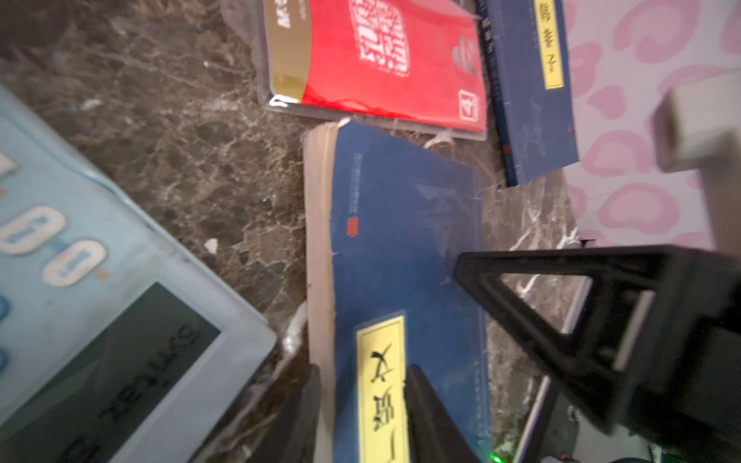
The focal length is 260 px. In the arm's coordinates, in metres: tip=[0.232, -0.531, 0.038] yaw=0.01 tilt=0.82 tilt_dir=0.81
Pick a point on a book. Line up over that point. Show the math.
Book: at (392, 200)
Going straight down, the gripper lands at: (344, 371)
Error right in the image ≈ 0.026 m
Error up in the image ≈ 0.067 m
Image right, in the arm's axes = (cos(yaw), sin(yaw)) = (cos(0.01), sin(0.01)) = (1.000, 0.010)
Image up, in the arm's axes = (-sin(yaw), cos(yaw)) = (-0.010, 1.000)
Move = error right × image right + error up × image up = 0.026 × (1.000, 0.010) + 0.067 × (-0.010, 1.000) = (0.025, 0.067) m
New position = tip + move = (0.232, -0.531) + (0.025, 0.067) = (0.257, -0.464) m
Length of the move = √(0.025² + 0.067²) = 0.072 m
Lined up before the move (within 0.02 m)? 0.072 ≥ 0.02, so no
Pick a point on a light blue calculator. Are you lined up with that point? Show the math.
Light blue calculator: at (135, 344)
Going straight down, the gripper lands at: (344, 371)
Error right in the image ≈ -0.064 m
Error up in the image ≈ 0.021 m
Image right, in the arm's axes = (cos(yaw), sin(yaw)) = (cos(0.01), sin(0.01)) = (1.000, 0.010)
Image up, in the arm's axes = (-sin(yaw), cos(yaw)) = (-0.010, 1.000)
Move = error right × image right + error up × image up = -0.064 × (1.000, 0.010) + 0.021 × (-0.010, 1.000) = (-0.064, 0.020) m
New position = tip + move = (0.232, -0.531) + (-0.064, 0.020) = (0.168, -0.511) m
Length of the move = √((-0.064)² + 0.020²) = 0.067 m
Lined up (within 0.02 m)? 0.067 ≥ 0.02, so no
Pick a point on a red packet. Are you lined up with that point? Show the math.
Red packet: at (384, 58)
Going straight down, the gripper lands at: (344, 371)
Error right in the image ≈ 0.028 m
Error up in the image ≈ 0.139 m
Image right, in the arm's axes = (cos(yaw), sin(yaw)) = (cos(0.01), sin(0.01)) = (1.000, 0.010)
Image up, in the arm's axes = (-sin(yaw), cos(yaw)) = (-0.010, 1.000)
Move = error right × image right + error up × image up = 0.028 × (1.000, 0.010) + 0.139 × (-0.010, 1.000) = (0.027, 0.139) m
New position = tip + move = (0.232, -0.531) + (0.027, 0.139) = (0.259, -0.392) m
Length of the move = √(0.027² + 0.139²) = 0.142 m
Lined up (within 0.02 m)? 0.142 ≥ 0.02, so no
